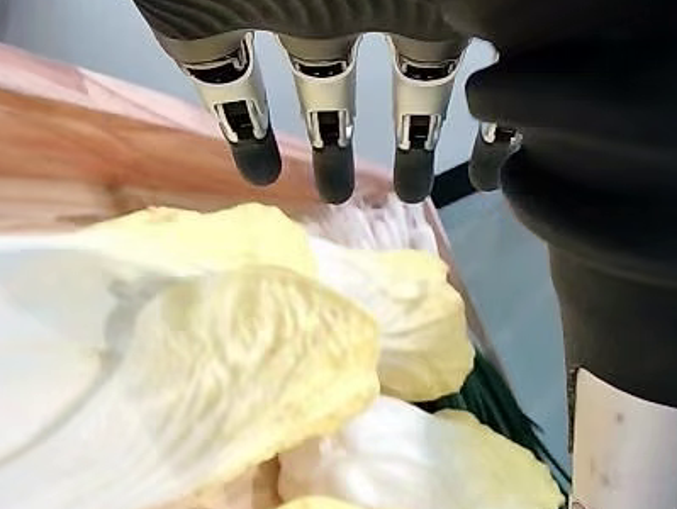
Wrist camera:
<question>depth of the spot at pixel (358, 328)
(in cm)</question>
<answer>about 19.2 centimetres</answer>
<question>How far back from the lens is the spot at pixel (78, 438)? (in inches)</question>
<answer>about 5.1 inches</answer>
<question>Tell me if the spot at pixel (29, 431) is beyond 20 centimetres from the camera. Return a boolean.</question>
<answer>false</answer>
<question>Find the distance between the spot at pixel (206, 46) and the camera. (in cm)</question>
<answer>about 11.9 centimetres</answer>
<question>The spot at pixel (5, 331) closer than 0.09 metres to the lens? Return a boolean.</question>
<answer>false</answer>
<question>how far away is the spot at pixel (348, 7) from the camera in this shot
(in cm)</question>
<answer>about 9.8 centimetres</answer>
